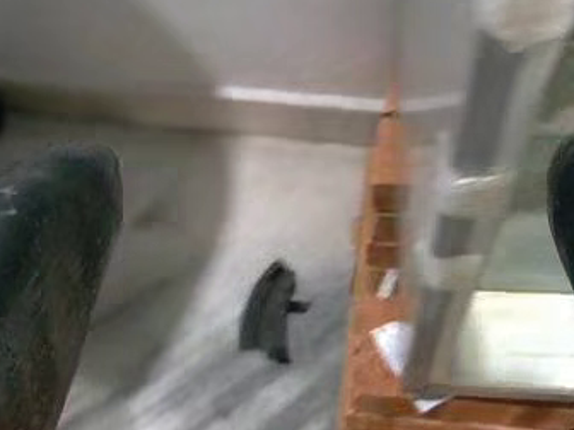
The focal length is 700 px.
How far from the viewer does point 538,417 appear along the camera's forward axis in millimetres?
651

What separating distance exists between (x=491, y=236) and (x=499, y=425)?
0.375 m

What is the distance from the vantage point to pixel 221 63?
922 millimetres

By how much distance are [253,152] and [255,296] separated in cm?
22.2

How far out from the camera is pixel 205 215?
96.1cm

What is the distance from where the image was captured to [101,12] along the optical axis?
876 mm

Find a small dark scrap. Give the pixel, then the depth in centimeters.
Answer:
(275, 309), 88.9 centimeters

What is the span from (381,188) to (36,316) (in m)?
0.710

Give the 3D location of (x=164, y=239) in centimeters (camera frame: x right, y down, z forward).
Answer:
(-16.7, 3.3, 94.8)

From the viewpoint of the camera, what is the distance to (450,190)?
330 millimetres

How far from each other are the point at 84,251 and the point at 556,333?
0.568m

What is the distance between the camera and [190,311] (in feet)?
2.953

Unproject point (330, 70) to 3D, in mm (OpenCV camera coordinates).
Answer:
(57, -192, 905)

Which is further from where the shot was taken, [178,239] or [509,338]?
[178,239]

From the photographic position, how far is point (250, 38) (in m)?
0.877

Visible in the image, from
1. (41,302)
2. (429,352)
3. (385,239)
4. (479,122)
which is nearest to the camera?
(41,302)

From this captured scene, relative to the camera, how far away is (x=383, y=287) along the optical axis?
0.770m

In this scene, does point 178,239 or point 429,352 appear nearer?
point 429,352
